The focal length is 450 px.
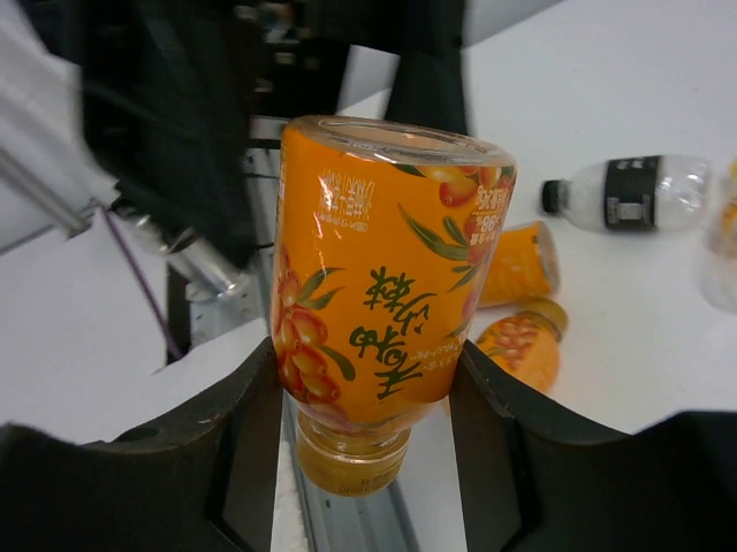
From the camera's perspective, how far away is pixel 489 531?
9.2cm

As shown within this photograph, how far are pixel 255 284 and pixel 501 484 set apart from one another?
474mm

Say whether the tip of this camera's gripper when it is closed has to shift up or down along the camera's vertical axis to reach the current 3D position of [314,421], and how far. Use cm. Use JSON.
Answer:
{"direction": "down", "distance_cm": 1.9}

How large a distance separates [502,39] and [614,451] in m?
0.78

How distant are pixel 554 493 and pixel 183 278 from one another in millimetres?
577

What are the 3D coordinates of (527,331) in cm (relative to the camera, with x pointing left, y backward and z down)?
(-10.9, -32.0, 3.7)

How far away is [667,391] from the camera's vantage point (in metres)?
0.32

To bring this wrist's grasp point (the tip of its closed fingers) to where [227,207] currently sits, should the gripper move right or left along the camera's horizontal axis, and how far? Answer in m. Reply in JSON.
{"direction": "left", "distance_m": 0.039}

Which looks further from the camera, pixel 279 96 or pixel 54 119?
pixel 54 119

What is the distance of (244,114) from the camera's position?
4.91 inches

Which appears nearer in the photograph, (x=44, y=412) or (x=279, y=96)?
(x=279, y=96)

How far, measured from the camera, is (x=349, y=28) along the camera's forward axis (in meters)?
0.18

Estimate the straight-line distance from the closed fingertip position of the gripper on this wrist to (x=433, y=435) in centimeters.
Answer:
23.9

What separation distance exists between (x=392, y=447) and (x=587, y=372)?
26.0 centimetres

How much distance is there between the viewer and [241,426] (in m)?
0.09

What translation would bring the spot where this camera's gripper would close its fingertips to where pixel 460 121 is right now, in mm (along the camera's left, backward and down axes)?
(-38, -39, -89)

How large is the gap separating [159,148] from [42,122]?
34.9 centimetres

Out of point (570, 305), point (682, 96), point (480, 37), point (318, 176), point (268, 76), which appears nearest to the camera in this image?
point (318, 176)

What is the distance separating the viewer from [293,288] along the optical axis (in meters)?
0.12

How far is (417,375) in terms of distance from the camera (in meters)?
0.12

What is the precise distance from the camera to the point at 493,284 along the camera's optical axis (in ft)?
1.21

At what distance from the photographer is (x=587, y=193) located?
0.41 metres

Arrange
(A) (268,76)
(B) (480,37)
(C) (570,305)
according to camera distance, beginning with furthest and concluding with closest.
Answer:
(B) (480,37) > (C) (570,305) > (A) (268,76)

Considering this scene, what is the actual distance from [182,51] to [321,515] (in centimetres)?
33.7

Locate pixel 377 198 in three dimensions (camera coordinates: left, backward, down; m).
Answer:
(-0.001, -0.100, -0.018)

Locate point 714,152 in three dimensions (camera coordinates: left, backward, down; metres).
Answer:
(-0.333, -0.438, -0.124)

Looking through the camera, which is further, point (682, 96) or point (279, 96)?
point (682, 96)
